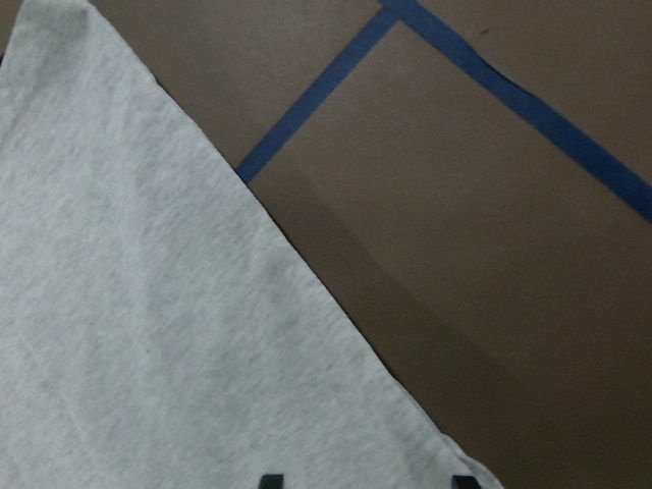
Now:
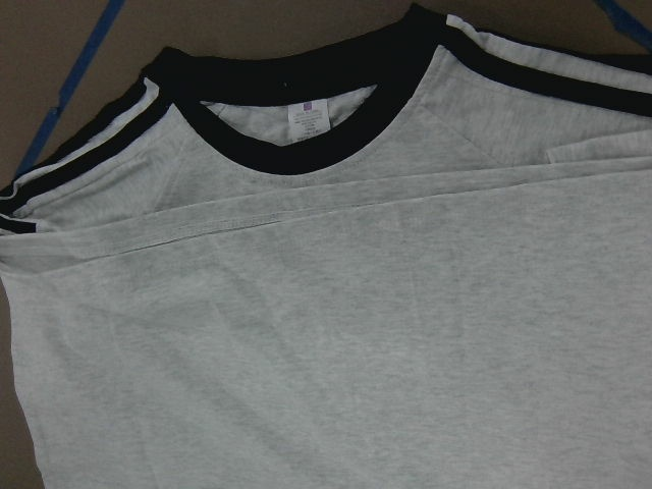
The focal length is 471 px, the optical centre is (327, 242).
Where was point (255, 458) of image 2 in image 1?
out of view
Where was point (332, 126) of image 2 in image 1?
out of view
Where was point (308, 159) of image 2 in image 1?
out of view
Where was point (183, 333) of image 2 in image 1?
out of view
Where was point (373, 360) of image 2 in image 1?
out of view
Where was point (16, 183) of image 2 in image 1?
out of view
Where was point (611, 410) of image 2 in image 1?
out of view
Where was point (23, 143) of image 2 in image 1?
out of view
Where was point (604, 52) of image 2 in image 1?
out of view
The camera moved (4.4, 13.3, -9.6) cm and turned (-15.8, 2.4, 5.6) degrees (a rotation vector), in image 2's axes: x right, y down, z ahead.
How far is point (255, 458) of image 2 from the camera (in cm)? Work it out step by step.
Same point in image 1: out of view, so can't triangulate
Estimated depth ≈ 35.3 cm
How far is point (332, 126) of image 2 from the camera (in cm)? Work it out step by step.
Same point in image 1: out of view, so can't triangulate
Estimated depth ≈ 29.4 cm
